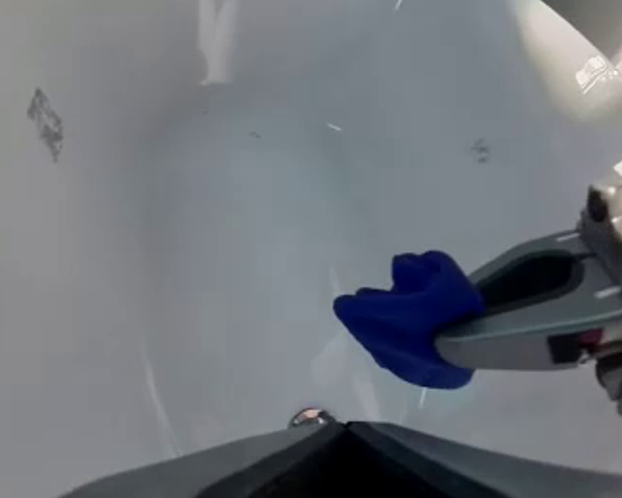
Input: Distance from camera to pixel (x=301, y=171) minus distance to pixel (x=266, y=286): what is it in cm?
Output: 13.4
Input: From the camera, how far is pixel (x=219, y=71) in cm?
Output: 55.8
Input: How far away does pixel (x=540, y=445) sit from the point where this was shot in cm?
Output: 21.8
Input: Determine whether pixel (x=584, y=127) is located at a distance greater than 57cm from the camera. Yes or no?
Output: no
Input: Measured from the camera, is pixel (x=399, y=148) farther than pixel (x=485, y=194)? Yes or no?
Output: yes
